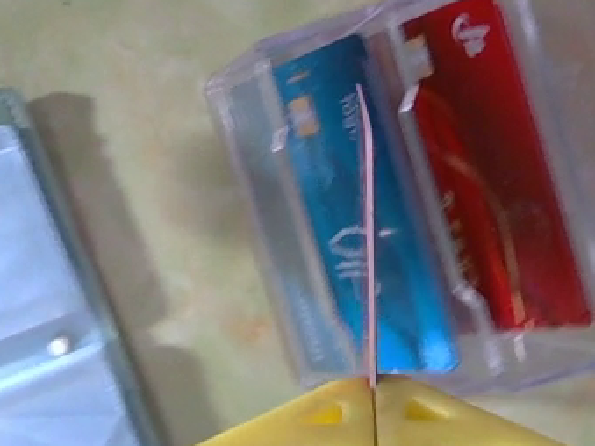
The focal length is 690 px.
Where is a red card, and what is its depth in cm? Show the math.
Location: (474, 116)
Edges: (442, 6), (535, 326)
Apparent size = √((535 − 442)² + (326 − 6)²) = 333 px
Physical size ≈ 8.4 cm
Depth = focal length × physical size ÷ apparent size = 690 × 8.4 ÷ 333 = 17.4 cm
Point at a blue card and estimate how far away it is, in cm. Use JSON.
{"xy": [318, 81], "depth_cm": 18.7}
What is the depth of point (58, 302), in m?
0.203
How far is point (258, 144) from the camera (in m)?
0.216
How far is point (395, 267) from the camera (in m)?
0.183
